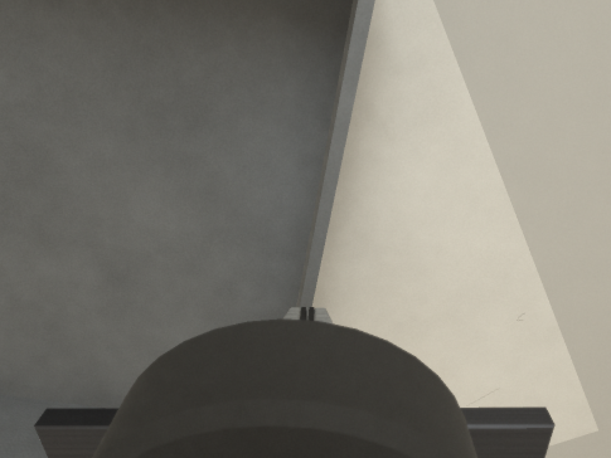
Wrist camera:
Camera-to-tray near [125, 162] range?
Roughly 18.4cm
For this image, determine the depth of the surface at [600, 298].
Roughly 20.4cm
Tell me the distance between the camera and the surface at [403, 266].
Roughly 20.2cm
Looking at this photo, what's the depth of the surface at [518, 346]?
Roughly 21.9cm
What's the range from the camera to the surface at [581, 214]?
Roughly 18.6cm
